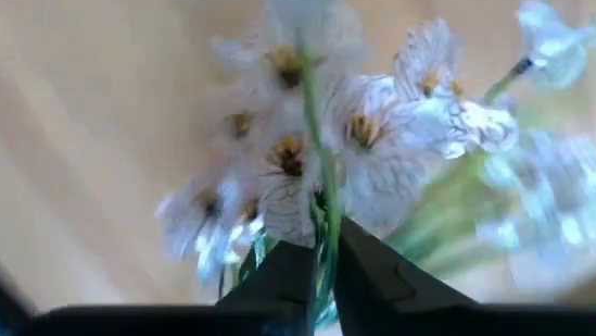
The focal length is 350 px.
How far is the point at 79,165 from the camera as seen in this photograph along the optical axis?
0.617 feet

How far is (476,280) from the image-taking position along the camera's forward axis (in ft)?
0.62

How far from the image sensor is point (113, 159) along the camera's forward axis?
0.606 ft

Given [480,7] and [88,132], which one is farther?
[88,132]

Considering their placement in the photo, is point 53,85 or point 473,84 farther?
point 53,85

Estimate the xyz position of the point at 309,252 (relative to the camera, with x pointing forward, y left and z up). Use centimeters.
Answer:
(7.5, -0.2, -1.8)

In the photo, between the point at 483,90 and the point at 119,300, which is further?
the point at 119,300

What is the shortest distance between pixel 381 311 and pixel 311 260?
16mm

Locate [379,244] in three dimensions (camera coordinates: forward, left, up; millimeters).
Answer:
(80, -18, -17)

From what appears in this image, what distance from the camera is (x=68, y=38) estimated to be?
16.5 centimetres

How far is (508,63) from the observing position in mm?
149

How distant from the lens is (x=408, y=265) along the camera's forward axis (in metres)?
0.07

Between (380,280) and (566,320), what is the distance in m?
0.04

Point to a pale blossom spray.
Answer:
(326, 160)

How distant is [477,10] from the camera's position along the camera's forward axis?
0.14m

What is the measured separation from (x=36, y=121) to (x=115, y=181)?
0.163 ft

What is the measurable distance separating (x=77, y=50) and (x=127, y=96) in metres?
0.03

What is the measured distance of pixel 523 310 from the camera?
0.03 m
